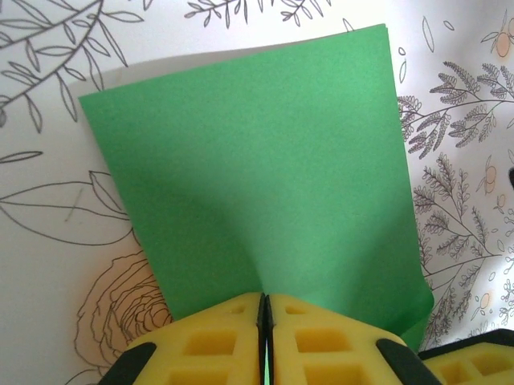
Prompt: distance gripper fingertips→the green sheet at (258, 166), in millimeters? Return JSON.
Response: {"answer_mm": 42}

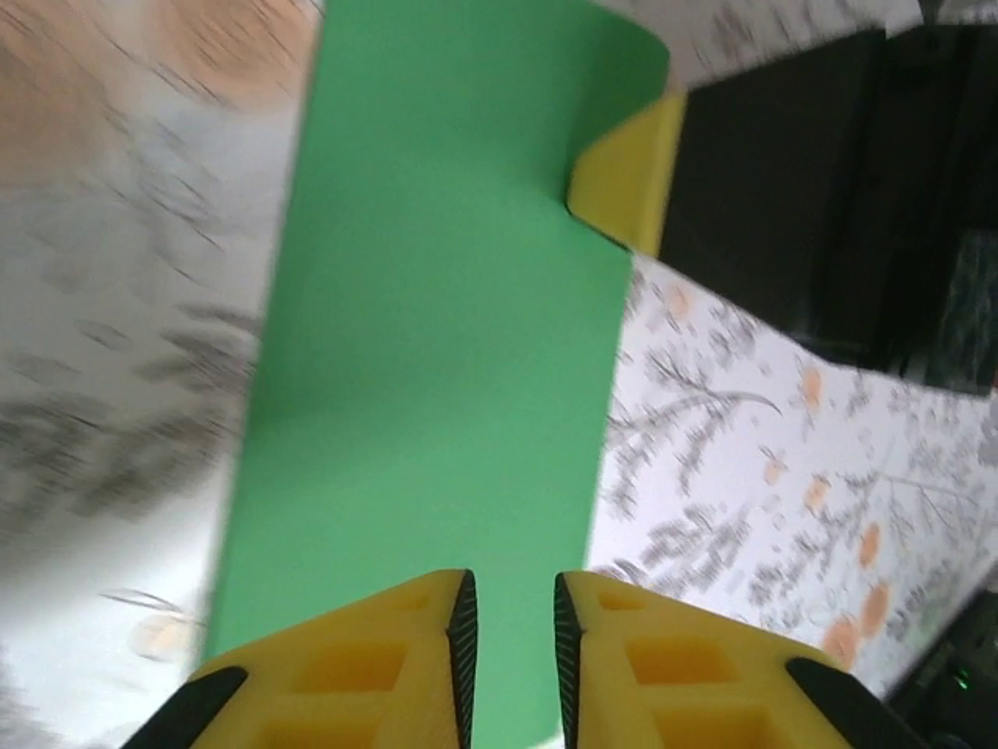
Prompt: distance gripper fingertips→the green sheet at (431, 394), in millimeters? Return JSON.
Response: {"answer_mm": 62}

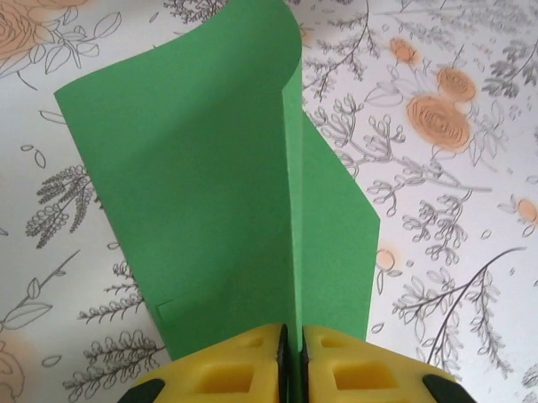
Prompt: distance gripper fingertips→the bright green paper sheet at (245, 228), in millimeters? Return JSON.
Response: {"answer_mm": 49}

